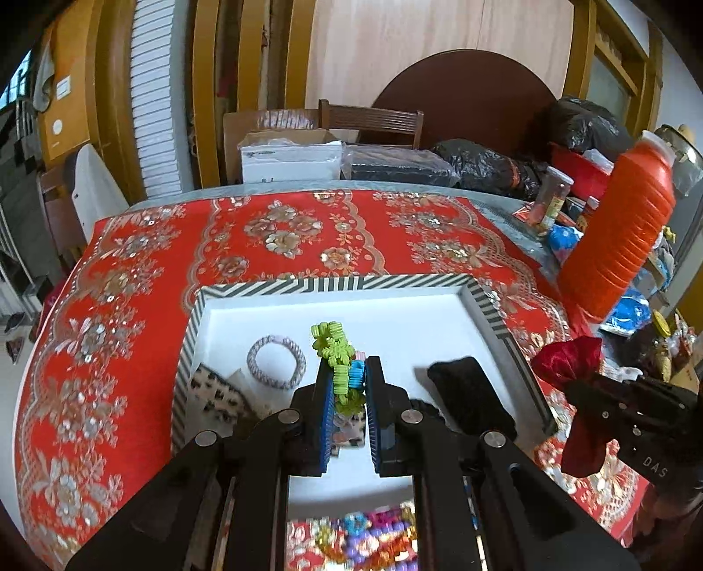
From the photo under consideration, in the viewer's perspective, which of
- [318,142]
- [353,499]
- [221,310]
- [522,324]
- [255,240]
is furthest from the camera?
[318,142]

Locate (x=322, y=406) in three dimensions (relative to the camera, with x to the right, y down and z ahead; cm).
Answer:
(-1.0, 3.8, 8.7)

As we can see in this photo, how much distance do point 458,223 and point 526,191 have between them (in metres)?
0.597

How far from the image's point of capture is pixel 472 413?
20.0 cm

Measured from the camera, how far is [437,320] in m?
0.311

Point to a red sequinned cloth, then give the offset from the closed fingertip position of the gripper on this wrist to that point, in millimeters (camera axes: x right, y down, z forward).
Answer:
[145, 281], offset (-295, -54, 174)

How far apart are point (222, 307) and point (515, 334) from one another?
367 millimetres

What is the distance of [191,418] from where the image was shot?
0.182 m

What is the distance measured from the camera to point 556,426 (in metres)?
0.181

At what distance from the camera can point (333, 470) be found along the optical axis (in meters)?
0.184

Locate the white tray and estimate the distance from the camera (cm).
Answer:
(281, 303), 29.6 cm

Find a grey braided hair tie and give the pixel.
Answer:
[277, 361]

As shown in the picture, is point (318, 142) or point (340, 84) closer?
point (318, 142)

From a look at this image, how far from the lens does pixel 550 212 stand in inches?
18.62

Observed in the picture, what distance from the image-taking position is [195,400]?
193 millimetres

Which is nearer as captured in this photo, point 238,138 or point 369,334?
point 369,334

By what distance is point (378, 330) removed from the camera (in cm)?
29.2

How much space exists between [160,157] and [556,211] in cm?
132.3

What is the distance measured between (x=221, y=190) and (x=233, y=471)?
0.596m

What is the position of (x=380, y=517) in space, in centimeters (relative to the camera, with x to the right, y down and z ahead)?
(2.2, 17.0, 15.4)

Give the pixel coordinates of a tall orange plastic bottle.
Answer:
(620, 237)
